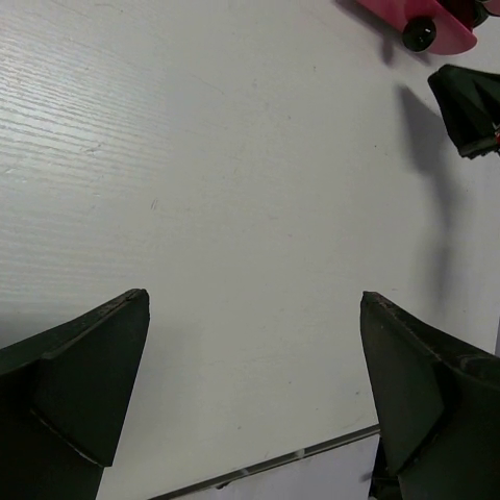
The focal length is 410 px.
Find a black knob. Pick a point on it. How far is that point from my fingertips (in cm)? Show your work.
Where the fingertips would meet: pixel (252, 300), depth ~ 14.9 cm
Black knob: pixel (419, 33), depth ~ 38.1 cm
Ahead = object depth - fingertip depth = 38.1 - 14.9 = 23.2 cm
Right of the fingertips ~ 14.8 cm
Down from the fingertips ~ -22.4 cm
Straight-line distance = sqrt(ahead**2 + right**2 + down**2) = sqrt(23.2**2 + 14.8**2 + (-22.4)**2) = 35.5 cm
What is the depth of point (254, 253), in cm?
32.2
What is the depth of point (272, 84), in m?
0.32
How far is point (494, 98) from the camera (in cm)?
38.8
